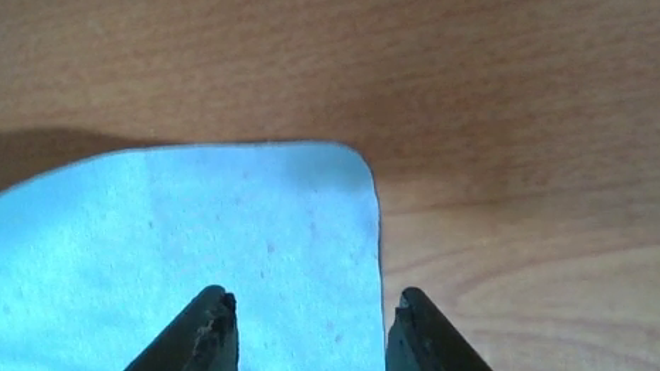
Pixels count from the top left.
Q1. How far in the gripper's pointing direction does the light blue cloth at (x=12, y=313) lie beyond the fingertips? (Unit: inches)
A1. ~1.5 in

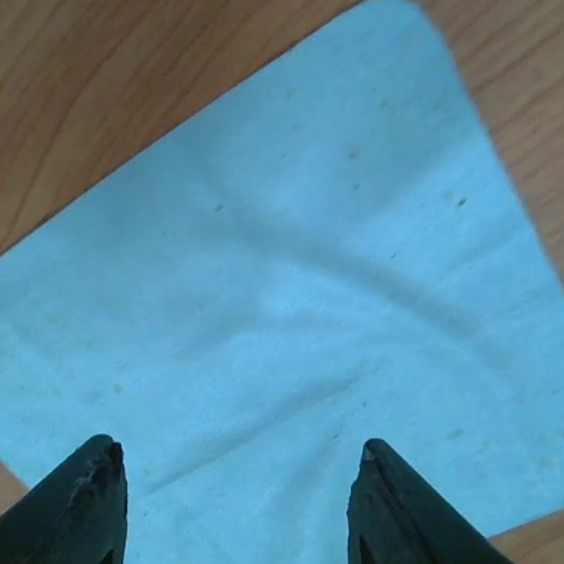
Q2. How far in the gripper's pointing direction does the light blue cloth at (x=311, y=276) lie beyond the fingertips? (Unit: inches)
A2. ~1.7 in

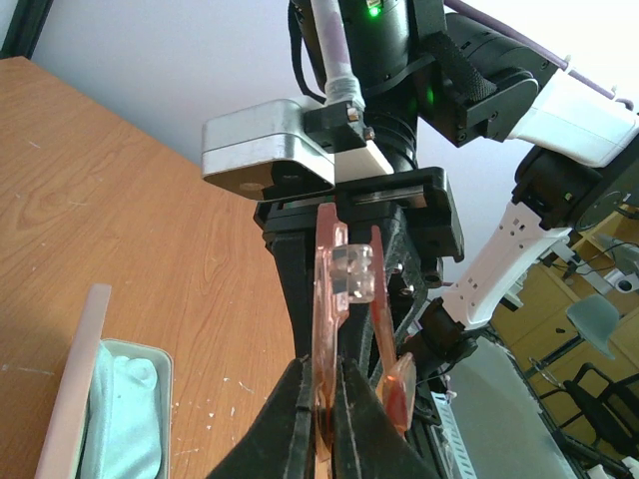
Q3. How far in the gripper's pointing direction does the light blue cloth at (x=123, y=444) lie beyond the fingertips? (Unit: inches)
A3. ~4.6 in

